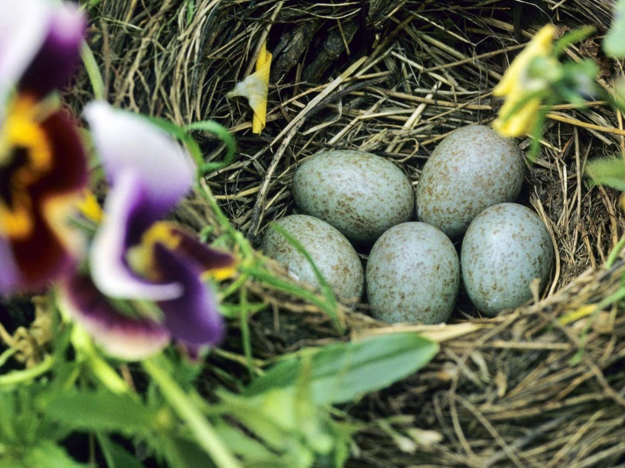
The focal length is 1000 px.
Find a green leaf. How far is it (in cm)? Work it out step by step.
Location: (351, 367)
Edges: (244, 391), (437, 348)
Apparent size = sqrt((437 - 244)^2 + (391 - 348)^2) = 198 px
Actual size: about 4.3 cm
Distance from the camera = focal length * actual size / apparent size = 1000 * 4.3 / 198 = 21.7 cm
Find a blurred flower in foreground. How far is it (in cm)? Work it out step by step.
Location: (143, 248)
Edges: (130, 114), (155, 351)
Apparent size = sqrt((155 - 130)^2 + (351 - 114)^2) = 238 px
Actual size: about 4.3 cm
Distance from the camera = focal length * actual size / apparent size = 1000 * 4.3 / 238 = 18.1 cm
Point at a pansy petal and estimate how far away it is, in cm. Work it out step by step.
Location: (46, 217)
Edges: (21, 290), (73, 124)
Apparent size = sqrt((73 - 21)^2 + (290 - 124)^2) = 174 px
Actual size: about 3.1 cm
Distance from the camera = focal length * actual size / apparent size = 1000 * 3.1 / 174 = 17.8 cm
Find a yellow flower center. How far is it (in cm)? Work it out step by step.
Location: (16, 168)
Edges: (7, 237), (24, 97)
Apparent size = sqrt((24 - 7)^2 + (237 - 97)^2) = 141 px
Actual size: about 2.4 cm
Distance from the camera = focal length * actual size / apparent size = 1000 * 2.4 / 141 = 17.0 cm
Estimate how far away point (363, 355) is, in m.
0.216
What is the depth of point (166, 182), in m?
0.176
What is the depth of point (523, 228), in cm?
31.9
